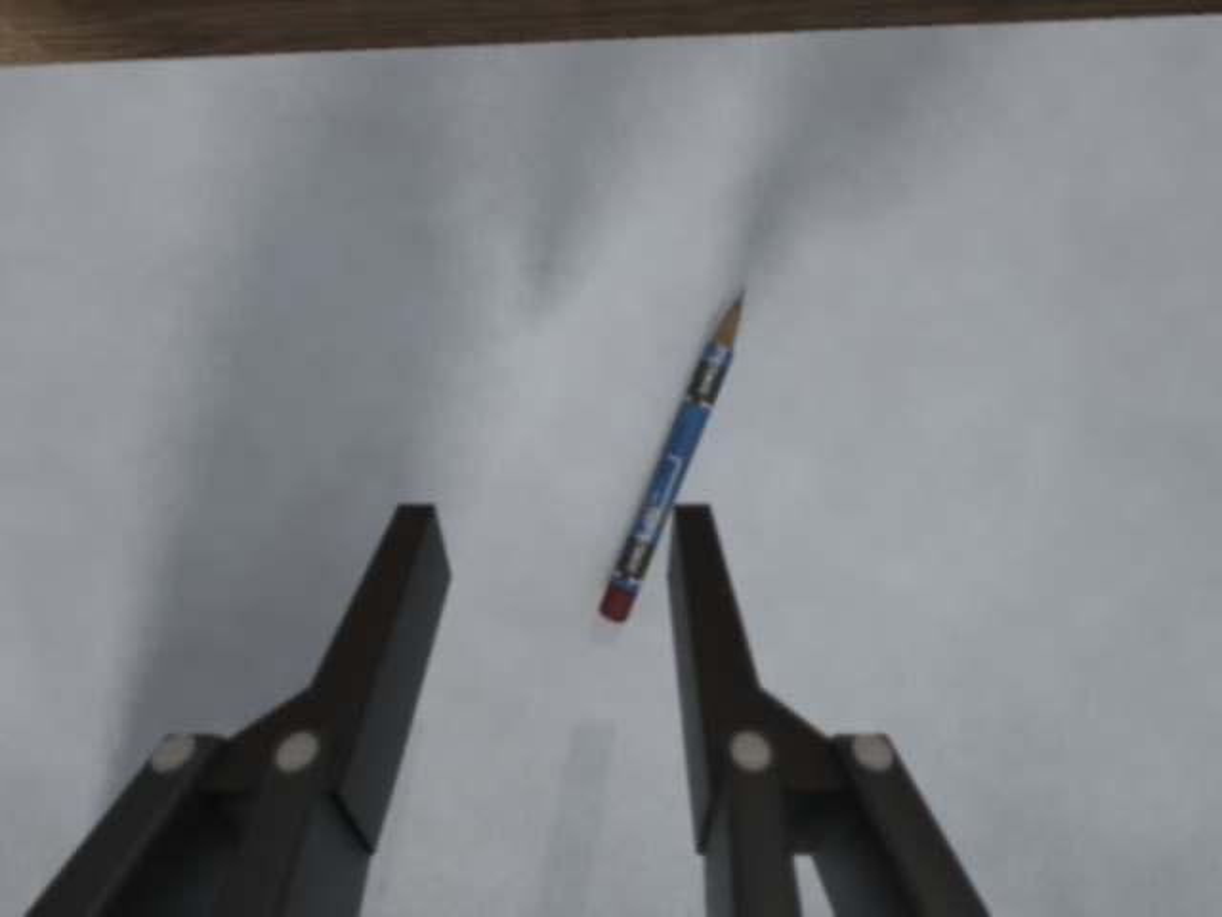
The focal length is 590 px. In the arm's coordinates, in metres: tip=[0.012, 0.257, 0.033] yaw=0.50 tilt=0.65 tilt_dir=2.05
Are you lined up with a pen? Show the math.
Pen: pixel (671, 469)
Going straight down, the gripper lands at: (568, 516)
Error right in the picture ≈ 0.028 m
Error up in the picture ≈ 0.013 m
Picture right, in the arm's axes = (cos(yaw), sin(yaw)) = (cos(0.50), sin(0.50)) = (0.878, 0.479)
Picture up, in the arm's axes = (-sin(yaw), cos(yaw)) = (-0.479, 0.878)
Move = error right × picture right + error up × picture up = 0.028 × (0.878, 0.479) + 0.013 × (-0.479, 0.878) = (0.018, 0.025) m
Target = tip + move = (0.012, 0.257) + (0.018, 0.025) = (0.030, 0.282) m
Length of the move = √(0.018² + 0.025²) = 0.031 m
Lined up (within 0.02 m)? 0.031 ≥ 0.02, so no
